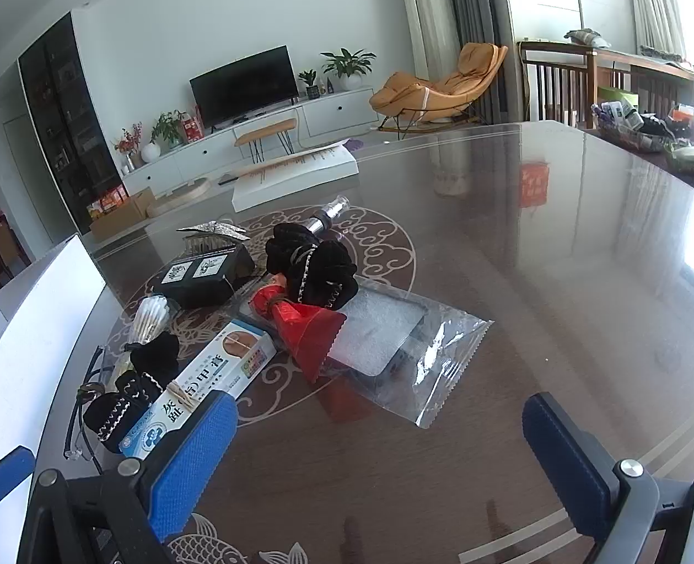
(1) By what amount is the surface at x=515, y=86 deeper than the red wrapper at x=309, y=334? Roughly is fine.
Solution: Roughly 179 centimetres
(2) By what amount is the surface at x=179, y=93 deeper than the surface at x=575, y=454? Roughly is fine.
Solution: Roughly 240 centimetres
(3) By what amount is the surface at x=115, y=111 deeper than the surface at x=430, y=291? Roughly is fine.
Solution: Roughly 210 centimetres
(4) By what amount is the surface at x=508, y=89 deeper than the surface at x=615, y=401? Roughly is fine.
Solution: Roughly 193 centimetres
